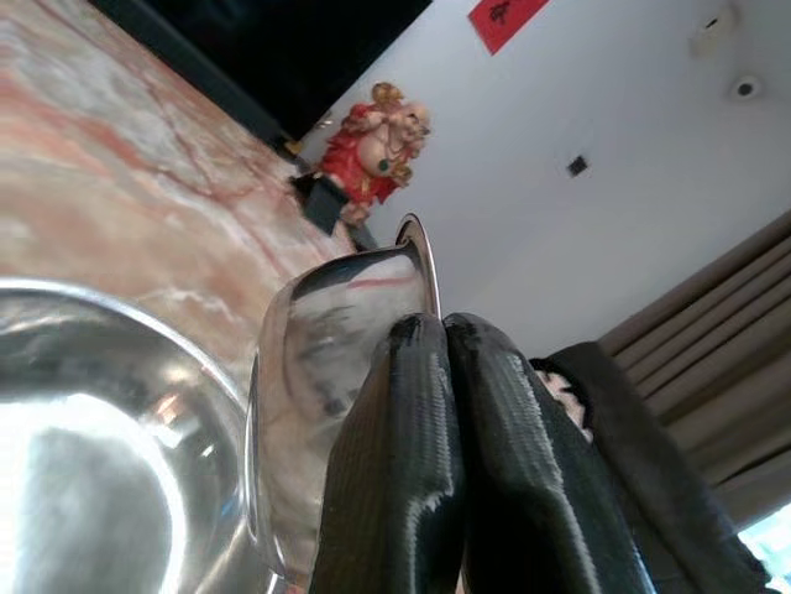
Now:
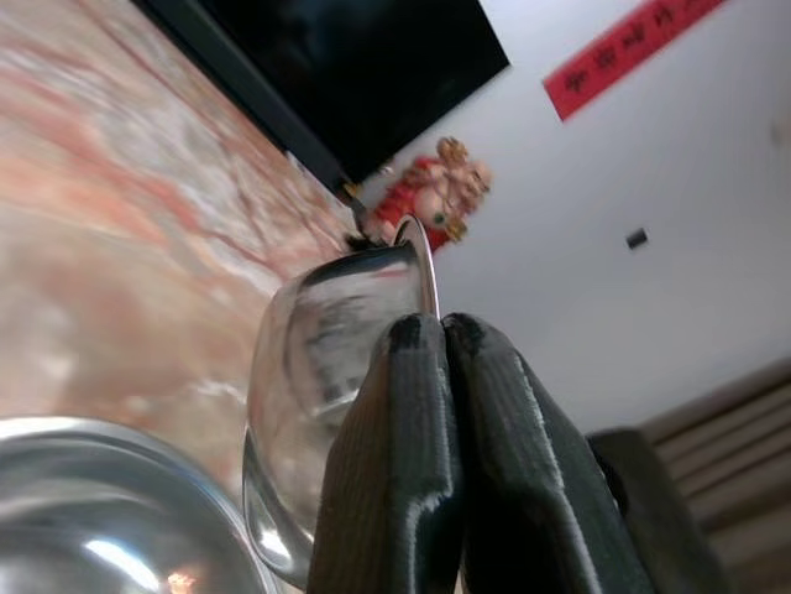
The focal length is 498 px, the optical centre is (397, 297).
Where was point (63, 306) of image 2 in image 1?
[24, 220]
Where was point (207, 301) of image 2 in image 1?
[160, 225]
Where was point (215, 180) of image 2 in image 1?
[150, 123]
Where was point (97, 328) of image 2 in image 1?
[60, 239]
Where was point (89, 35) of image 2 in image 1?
out of view
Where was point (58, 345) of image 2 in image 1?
[27, 250]
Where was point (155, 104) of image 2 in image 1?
[74, 53]
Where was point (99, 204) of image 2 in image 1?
[39, 138]
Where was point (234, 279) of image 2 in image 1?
[183, 209]
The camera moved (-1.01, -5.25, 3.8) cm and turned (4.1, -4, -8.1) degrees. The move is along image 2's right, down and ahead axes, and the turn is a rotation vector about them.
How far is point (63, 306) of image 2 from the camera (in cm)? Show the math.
In image 1: (24, 220)
Lens distortion: small
With the camera's turn undone = (24, 220) rotated by (-4.1, 4, 8.1) degrees = (90, 212)
Disparity in y = 212 − 306 = -94 px
Pixels from centre = 212 − 297 = -85 px
Depth = (focal length × move down − pixels from centre × move ahead) ÷ disparity = (498 × (-5.25) − (-85) × 3.8) ÷ (-94) = (-2614.5 − (-323)) ÷ (-94) = -2291.5 ÷ (-94) = 24.4 cm
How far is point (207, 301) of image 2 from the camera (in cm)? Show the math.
In image 1: (160, 225)
Lens distortion: small
With the camera's turn undone = (160, 225) rotated by (-4.1, 4, 8.1) degrees = (213, 234)
Disparity in y = 234 − 301 = -67 px
Pixels from centre = 234 − 297 = -63 px
Depth = (focal length × move down − pixels from centre × move ahead) ÷ disparity = (498 × (-5.25) − (-63) × 3.8) ÷ (-67) = (-2614.5 − (-239.4)) ÷ (-67) = -2375.1 ÷ (-67) = 35.4 cm
